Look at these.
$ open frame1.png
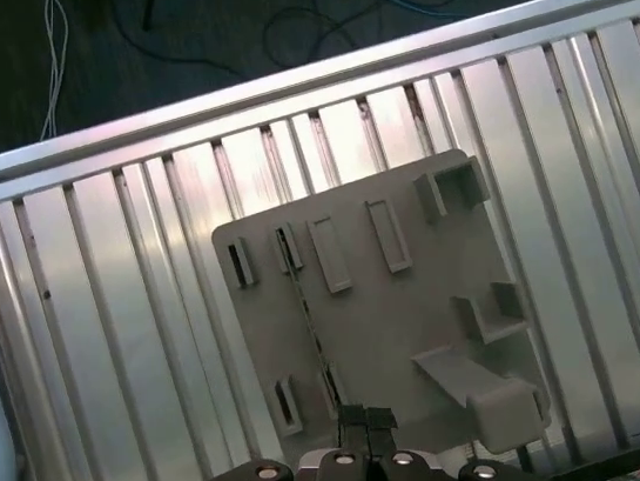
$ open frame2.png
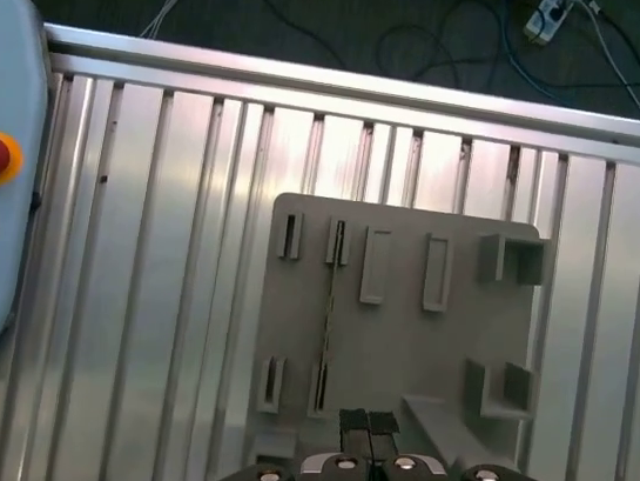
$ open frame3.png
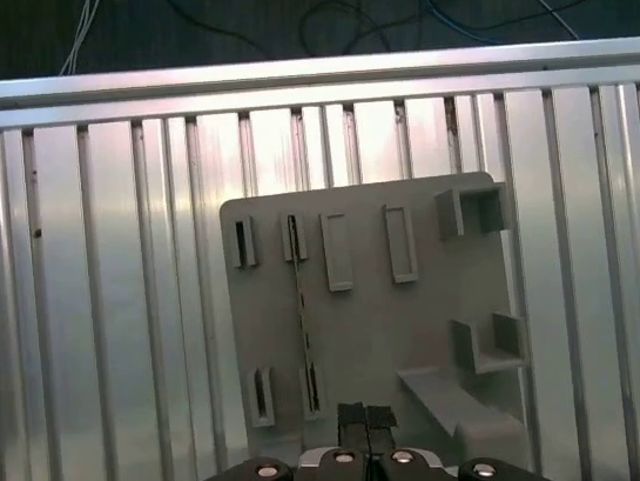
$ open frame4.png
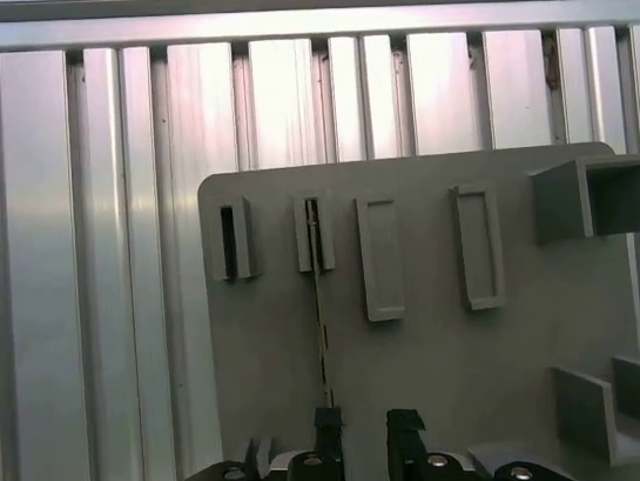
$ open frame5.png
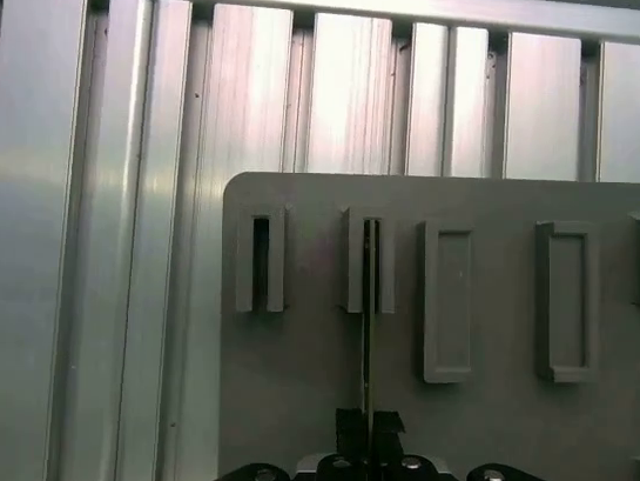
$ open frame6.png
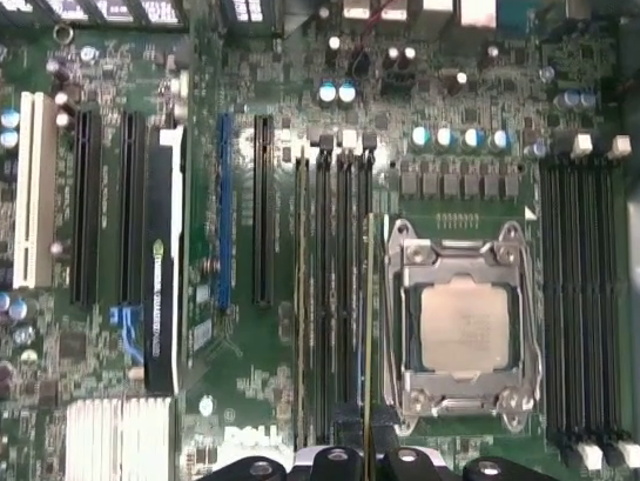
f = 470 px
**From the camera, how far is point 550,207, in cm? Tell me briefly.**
The range from the camera to point 550,207 is 22.8 cm.

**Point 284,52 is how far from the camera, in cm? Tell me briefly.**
In camera coordinates, point 284,52 has a depth of 23.1 cm.

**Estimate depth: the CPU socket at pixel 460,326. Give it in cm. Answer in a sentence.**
Looking through the camera, the CPU socket at pixel 460,326 is about 21.9 cm away.

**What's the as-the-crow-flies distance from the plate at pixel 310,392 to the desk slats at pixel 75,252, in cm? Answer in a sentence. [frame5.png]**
The 3D distance between the plate at pixel 310,392 and the desk slats at pixel 75,252 comes to 10.4 cm.

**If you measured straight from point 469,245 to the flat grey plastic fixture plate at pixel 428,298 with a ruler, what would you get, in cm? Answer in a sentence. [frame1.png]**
The direct distance between point 469,245 and the flat grey plastic fixture plate at pixel 428,298 works out to 5.2 cm.

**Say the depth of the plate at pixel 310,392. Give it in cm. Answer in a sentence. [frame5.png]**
The plate at pixel 310,392 lies at roughly 17.1 cm from the camera.

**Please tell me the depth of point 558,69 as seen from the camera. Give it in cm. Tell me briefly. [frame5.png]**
The distance from the camera to point 558,69 is 18.8 cm.

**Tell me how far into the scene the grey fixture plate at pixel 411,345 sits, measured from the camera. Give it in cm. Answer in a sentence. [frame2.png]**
The distance between the lens and the grey fixture plate at pixel 411,345 is 35.1 cm.

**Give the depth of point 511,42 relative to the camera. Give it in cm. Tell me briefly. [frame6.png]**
Point 511,42 is at a depth of 23.8 cm.

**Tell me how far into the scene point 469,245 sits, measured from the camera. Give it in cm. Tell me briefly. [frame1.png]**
Point 469,245 has a depth from the camera of 35.6 cm.

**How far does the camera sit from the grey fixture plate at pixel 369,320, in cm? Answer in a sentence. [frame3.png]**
The depth of the grey fixture plate at pixel 369,320 is 34.2 cm.

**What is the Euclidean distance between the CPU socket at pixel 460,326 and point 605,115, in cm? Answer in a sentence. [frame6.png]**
Measured point to point, the CPU socket at pixel 460,326 and point 605,115 are 13.6 cm apart.

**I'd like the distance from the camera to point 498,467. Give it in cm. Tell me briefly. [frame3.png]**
The distance from the camera to point 498,467 is 11.0 cm.

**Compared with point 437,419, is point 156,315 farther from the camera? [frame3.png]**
Yes.

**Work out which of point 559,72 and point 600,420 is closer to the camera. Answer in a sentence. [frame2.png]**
In the depth comparison of point 559,72 and point 600,420, the closer one is point 600,420.

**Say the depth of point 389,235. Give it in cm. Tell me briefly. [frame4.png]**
Along the camera's viewing axis, point 389,235 is 21.3 cm out.

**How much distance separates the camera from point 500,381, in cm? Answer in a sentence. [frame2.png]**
From where the picture was taken, point 500,381 is about 34.8 cm away.

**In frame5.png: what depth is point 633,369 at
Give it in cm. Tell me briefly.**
From the lens, point 633,369 is about 17.6 cm away.

